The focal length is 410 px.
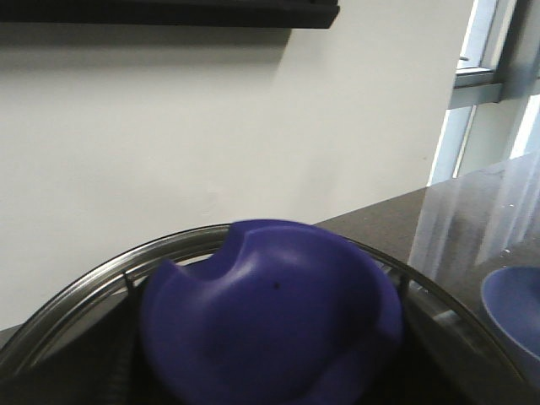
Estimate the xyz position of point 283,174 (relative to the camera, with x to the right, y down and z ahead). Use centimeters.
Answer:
(1.9, -1.6, 58.6)

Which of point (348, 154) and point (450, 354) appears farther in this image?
point (348, 154)

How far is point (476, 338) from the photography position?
0.271 feet

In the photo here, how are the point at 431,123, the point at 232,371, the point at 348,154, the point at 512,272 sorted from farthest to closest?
1. the point at 431,123
2. the point at 348,154
3. the point at 512,272
4. the point at 232,371

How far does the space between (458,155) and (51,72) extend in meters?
1.620

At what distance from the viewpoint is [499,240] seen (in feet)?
2.172

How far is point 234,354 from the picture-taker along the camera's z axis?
93mm

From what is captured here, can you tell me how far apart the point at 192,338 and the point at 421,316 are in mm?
54

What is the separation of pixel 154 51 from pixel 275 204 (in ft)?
0.891

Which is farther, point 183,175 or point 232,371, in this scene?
point 183,175

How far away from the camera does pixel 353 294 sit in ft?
0.331

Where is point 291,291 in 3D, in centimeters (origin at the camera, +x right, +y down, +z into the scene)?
(0.5, 2.6, 10.4)

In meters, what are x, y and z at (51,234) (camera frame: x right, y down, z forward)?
(-0.223, 0.050, 0.426)

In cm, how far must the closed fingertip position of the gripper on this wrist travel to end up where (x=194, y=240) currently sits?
7.3

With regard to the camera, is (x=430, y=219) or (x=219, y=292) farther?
(x=430, y=219)

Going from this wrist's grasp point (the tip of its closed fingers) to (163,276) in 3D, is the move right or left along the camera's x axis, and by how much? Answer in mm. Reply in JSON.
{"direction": "left", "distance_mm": 25}

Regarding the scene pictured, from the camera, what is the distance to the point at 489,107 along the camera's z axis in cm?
157.4

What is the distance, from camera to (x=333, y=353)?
3.70 inches

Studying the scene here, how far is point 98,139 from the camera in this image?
417 mm

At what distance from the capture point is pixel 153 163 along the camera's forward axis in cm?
46.1

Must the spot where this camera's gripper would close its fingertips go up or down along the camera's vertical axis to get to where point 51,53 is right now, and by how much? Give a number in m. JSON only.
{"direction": "up", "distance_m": 0.149}

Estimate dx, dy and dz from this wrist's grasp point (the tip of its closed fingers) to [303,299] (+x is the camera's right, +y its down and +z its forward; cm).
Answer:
(0.8, -0.5, -1.4)

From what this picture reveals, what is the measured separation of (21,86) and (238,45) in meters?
0.221

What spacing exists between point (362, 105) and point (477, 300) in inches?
12.16

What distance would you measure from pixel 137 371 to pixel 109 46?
0.368m

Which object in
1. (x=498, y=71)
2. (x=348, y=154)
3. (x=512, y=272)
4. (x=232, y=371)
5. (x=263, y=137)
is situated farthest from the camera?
(x=498, y=71)

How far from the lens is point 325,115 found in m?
0.591
